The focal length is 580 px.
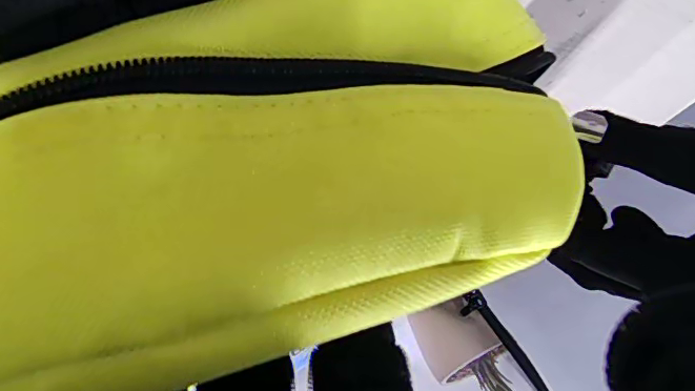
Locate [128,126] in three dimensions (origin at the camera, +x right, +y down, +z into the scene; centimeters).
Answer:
(-2.8, -0.9, 7.0)

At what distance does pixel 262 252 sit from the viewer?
2.96 inches

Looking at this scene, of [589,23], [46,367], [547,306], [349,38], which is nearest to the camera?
[46,367]

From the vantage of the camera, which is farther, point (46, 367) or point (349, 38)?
point (349, 38)

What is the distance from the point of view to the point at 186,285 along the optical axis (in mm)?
70

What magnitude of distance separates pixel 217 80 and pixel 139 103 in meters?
0.01

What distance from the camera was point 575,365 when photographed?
1.00 metres

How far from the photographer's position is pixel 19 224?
6.3 centimetres

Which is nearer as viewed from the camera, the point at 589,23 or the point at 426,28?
the point at 426,28

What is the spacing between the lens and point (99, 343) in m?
0.07

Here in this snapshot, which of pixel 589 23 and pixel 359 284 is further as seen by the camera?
pixel 589 23

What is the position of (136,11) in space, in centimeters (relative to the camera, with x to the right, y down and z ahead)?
(-4.2, -3.7, 10.8)

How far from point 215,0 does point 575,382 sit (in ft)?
3.34

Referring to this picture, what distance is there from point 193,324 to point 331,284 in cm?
2.0

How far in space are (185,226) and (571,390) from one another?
1032mm

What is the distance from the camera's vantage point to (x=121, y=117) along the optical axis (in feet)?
0.23

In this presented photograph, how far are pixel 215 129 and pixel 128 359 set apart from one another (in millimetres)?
31

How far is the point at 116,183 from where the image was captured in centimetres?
6.8

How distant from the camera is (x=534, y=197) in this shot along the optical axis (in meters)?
0.12

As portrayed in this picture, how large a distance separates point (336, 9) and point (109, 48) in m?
0.05

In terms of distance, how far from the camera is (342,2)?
12.9cm

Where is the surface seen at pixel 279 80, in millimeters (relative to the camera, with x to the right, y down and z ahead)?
(-11, -18, 86)

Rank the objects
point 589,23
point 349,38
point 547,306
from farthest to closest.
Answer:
point 547,306 → point 589,23 → point 349,38
